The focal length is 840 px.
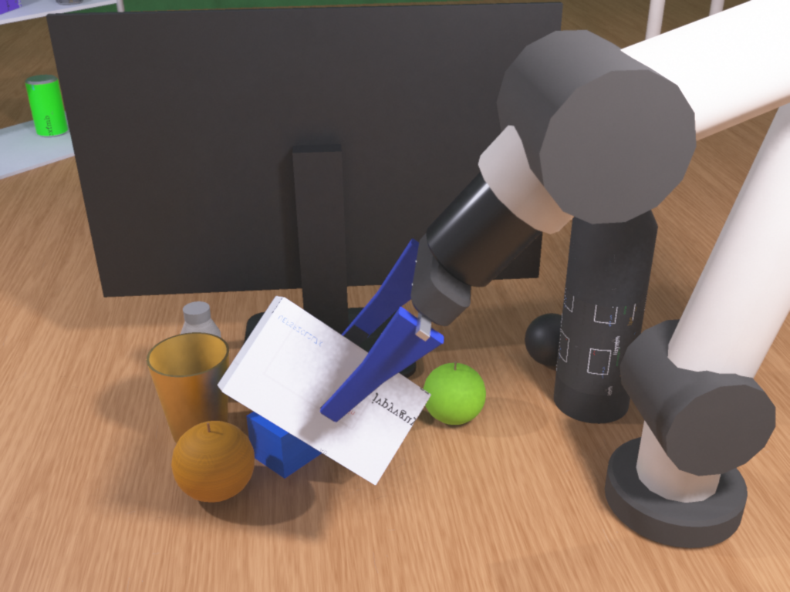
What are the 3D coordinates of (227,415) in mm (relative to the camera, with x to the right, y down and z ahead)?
(-188, 134, 942)

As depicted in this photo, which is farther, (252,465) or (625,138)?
(252,465)

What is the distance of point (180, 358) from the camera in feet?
3.093

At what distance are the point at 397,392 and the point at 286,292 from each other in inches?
21.11

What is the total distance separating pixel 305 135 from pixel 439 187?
170 millimetres

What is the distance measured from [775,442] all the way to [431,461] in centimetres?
38.4

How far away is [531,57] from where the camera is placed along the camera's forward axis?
1.892 ft

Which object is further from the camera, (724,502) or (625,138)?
(724,502)

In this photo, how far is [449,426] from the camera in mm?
958

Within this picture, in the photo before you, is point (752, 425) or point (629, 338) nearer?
point (752, 425)

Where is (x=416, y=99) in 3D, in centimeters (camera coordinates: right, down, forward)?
(2.4, -22.2, 94.6)

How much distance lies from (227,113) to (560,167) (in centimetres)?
52.0

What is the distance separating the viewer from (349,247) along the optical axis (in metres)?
1.031

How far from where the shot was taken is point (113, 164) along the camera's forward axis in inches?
37.62

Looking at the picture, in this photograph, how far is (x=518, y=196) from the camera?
1.862 ft

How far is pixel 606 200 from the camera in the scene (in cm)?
54.0

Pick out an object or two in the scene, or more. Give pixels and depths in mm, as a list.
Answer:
- cup [194,390]: 877 mm
- ball [544,338]: 1025 mm

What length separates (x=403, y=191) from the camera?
100.0 centimetres
